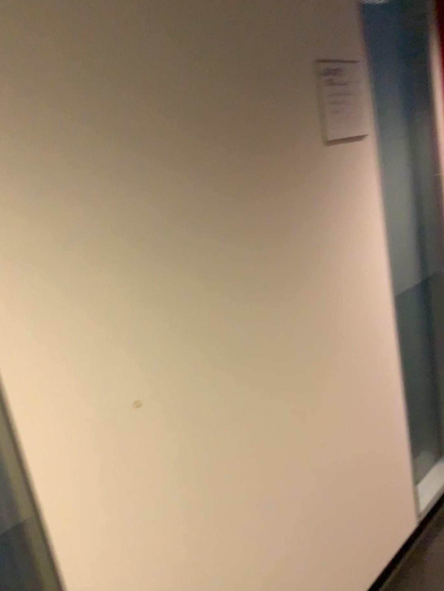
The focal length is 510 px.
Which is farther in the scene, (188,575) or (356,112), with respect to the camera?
(356,112)

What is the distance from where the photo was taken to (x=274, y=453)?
51.0 inches

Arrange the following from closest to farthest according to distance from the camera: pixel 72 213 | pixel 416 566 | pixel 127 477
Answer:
1. pixel 72 213
2. pixel 127 477
3. pixel 416 566

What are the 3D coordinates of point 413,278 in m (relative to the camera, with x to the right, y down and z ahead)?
(0.71, -0.06, 1.88)

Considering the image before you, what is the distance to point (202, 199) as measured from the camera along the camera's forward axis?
1.10 metres

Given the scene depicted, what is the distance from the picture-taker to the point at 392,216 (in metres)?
1.79

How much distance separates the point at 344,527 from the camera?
1.54 m

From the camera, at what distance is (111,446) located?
97cm

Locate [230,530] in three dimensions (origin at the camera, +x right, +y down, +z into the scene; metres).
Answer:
(0.02, 0.55, 1.20)

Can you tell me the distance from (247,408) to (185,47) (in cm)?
81

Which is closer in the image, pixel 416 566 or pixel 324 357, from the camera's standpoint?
pixel 324 357

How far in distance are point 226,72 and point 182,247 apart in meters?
0.41

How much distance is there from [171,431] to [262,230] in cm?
51

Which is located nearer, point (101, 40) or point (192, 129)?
point (101, 40)

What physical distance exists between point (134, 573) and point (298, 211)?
0.91m

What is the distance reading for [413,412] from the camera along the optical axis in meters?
1.85

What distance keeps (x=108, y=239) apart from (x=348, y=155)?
83 cm

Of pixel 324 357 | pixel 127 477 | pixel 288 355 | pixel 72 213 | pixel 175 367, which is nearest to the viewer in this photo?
pixel 72 213

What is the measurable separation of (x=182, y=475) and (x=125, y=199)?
1.93 ft

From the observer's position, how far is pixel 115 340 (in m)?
0.97

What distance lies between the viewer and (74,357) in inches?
35.9

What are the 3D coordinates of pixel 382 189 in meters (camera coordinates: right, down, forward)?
(0.53, -0.35, 1.69)

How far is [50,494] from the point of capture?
893 millimetres
